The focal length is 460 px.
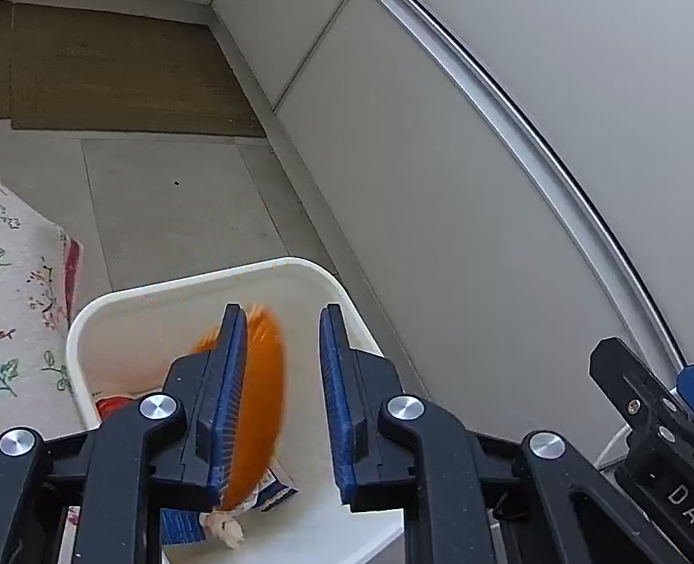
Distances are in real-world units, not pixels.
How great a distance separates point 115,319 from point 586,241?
43.5 centimetres

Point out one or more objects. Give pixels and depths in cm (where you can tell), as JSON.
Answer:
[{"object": "white trash bin", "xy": [207, 291], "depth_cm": 31.3}, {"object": "blurred orange peel", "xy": [259, 415]}]

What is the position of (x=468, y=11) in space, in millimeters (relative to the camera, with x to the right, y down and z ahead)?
(158, -317, 479)

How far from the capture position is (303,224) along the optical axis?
798 millimetres

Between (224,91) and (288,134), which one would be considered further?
(224,91)

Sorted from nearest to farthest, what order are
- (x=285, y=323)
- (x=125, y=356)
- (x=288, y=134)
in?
(x=125, y=356)
(x=285, y=323)
(x=288, y=134)

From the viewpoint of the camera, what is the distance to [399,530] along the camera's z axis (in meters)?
0.284

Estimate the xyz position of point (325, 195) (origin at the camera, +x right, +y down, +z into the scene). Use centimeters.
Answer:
(-3.3, -13.5, 71.3)

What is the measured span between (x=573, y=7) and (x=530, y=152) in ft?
0.559

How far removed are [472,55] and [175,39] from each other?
0.700 metres

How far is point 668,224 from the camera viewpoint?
14.65 inches

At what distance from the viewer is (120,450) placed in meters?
0.064

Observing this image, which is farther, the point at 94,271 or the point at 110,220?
the point at 110,220

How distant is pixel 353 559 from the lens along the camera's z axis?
0.852ft

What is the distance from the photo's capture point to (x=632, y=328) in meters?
0.411

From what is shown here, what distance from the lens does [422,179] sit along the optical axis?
57.6 cm

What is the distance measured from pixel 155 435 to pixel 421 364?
576 mm

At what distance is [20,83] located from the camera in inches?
22.65
